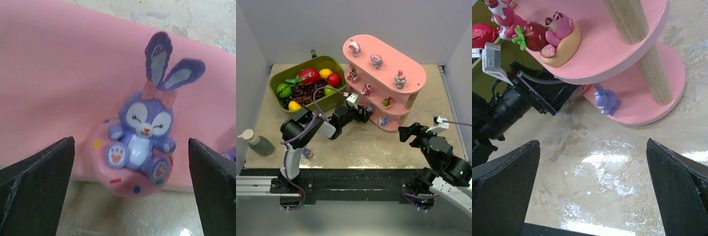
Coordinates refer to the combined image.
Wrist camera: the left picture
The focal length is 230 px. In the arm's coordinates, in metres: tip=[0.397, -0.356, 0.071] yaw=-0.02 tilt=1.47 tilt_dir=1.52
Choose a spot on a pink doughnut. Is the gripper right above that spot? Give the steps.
Pink doughnut: at (121, 179)
Where the gripper would land: (130, 144)
Offset right in the picture ≈ -0.004 m
Offset up in the picture ≈ -0.021 m
Picture right, in the arm's axes = (cos(yaw), sin(yaw)) = (cos(-0.02), sin(-0.02)) = (1.000, -0.020)
Picture up, in the arm's axes = (-sin(yaw), cos(yaw)) = (0.020, 1.000)
Move = offset right · picture right + offset up · picture up = -0.004 · (1.000, -0.020) + (-0.021) · (0.020, 1.000) = (-0.004, -0.021) m
Goal = tip + move = (0.397, -0.356) + (-0.004, -0.021) = (0.393, -0.377) m
Distance to move = √((-0.004)² + (-0.021)²) = 0.021 m
Lined up (within 0.02 m)? 0.021 ≥ 0.02, so no
